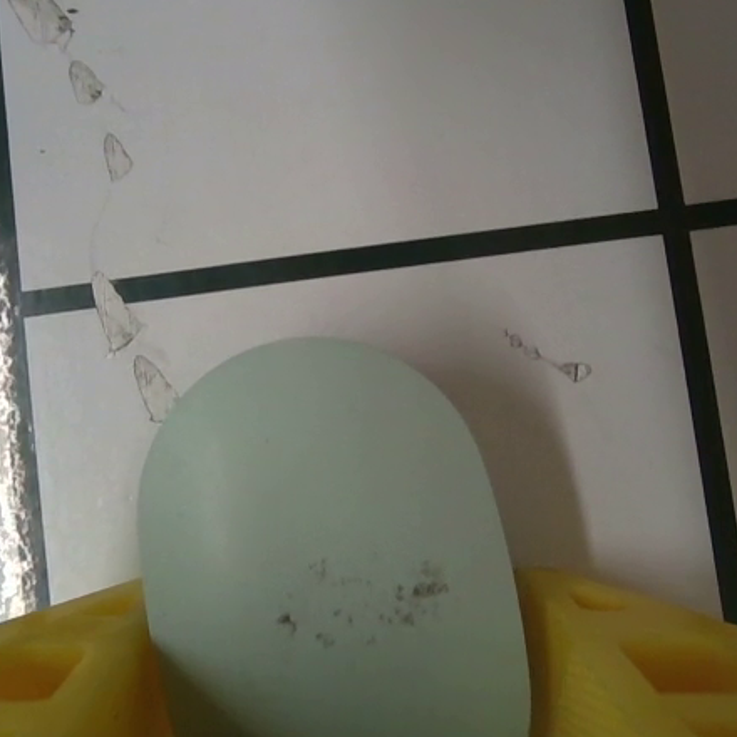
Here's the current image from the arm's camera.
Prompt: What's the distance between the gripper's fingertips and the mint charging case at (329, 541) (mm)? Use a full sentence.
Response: The mint charging case at (329, 541) lies roughly 28 millimetres from the fingertips.

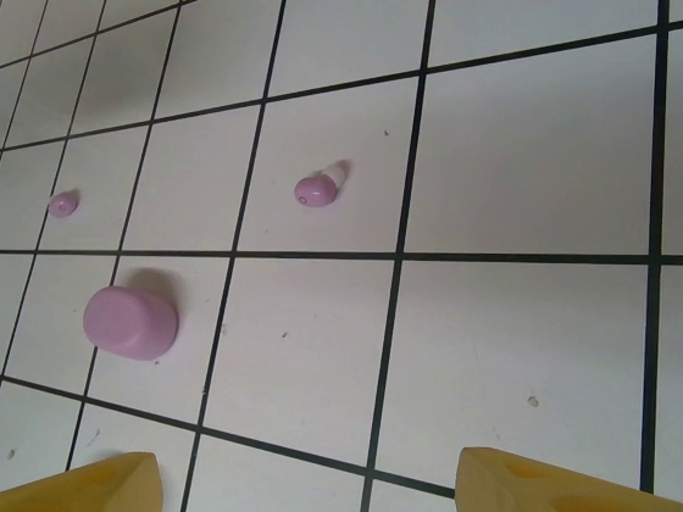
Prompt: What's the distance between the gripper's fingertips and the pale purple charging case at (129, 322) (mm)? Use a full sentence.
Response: The pale purple charging case at (129, 322) lies roughly 205 millimetres from the fingertips.

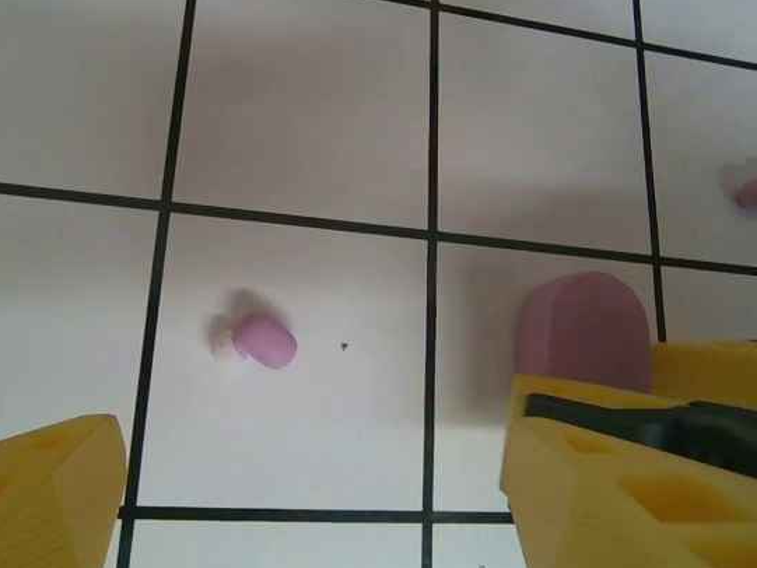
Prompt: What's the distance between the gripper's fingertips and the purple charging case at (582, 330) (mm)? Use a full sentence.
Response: The purple charging case at (582, 330) lies roughly 135 millimetres from the fingertips.

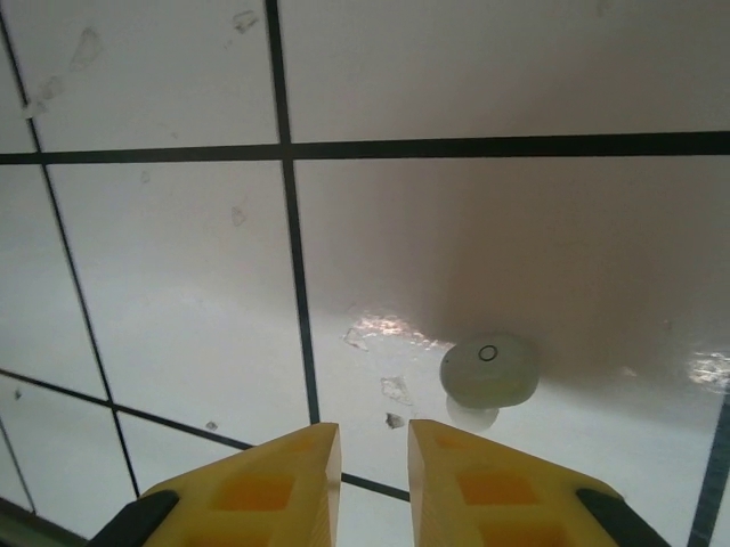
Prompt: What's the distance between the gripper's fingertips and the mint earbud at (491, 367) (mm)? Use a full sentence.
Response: The mint earbud at (491, 367) lies roughly 29 millimetres from the fingertips.

